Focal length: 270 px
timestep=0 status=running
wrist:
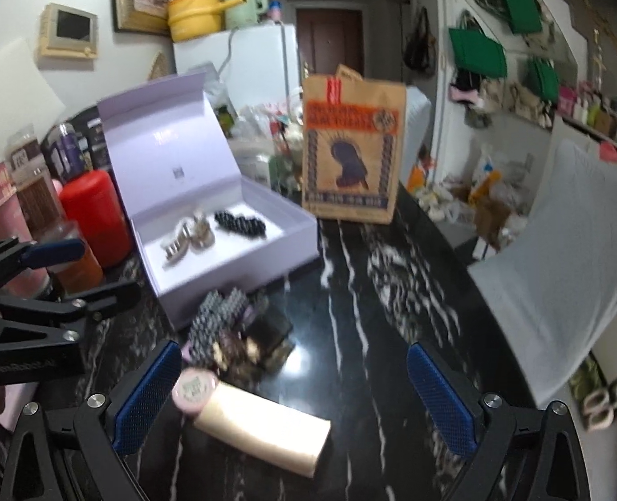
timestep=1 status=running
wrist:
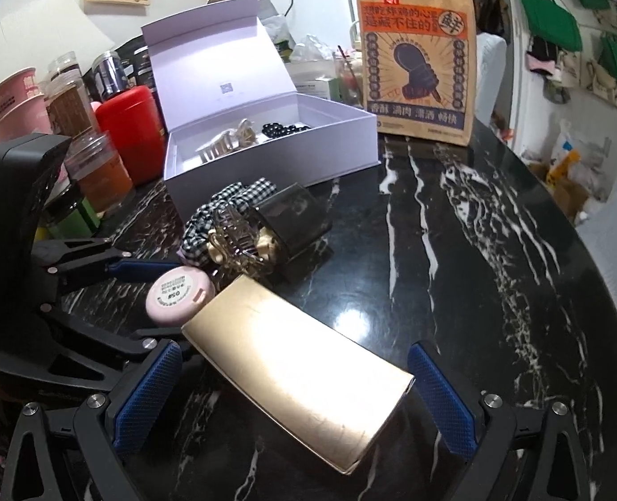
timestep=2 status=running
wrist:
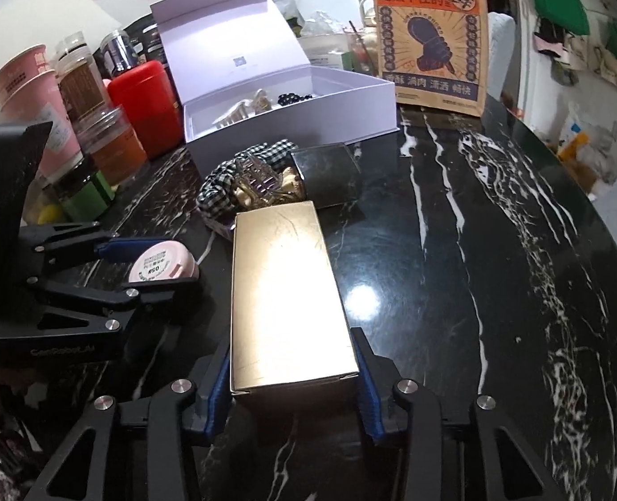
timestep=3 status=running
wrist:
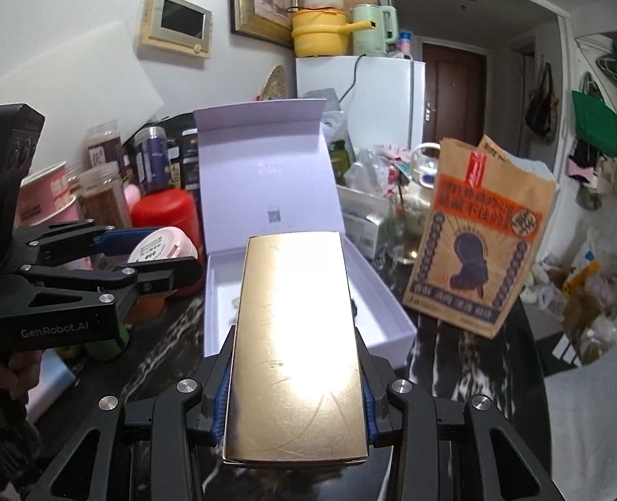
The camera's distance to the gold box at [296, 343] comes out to 9 centimetres.
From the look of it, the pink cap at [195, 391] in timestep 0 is 21 centimetres from the camera.
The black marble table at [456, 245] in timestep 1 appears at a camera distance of 19 centimetres.
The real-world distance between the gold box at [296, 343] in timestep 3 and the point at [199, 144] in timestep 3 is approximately 43 centimetres.
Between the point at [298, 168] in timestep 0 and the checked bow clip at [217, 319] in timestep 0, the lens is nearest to the checked bow clip at [217, 319] in timestep 0.
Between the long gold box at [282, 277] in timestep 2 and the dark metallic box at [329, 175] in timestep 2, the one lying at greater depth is the dark metallic box.
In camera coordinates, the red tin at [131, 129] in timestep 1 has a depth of 31 centimetres.
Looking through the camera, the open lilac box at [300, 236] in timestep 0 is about 35 centimetres away.
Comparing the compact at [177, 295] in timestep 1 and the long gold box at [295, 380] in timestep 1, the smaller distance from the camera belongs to the long gold box.
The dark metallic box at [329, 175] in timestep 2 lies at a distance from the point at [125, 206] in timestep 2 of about 26 centimetres.
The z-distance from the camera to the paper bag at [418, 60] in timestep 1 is 27 centimetres.
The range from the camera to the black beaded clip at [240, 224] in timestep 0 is 42 centimetres.
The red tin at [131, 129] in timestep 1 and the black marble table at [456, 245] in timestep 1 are 43 centimetres apart.
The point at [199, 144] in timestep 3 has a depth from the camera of 42 centimetres.
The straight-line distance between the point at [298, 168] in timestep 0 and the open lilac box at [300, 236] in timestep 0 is 29 centimetres.
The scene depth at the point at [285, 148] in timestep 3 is 45 centimetres.
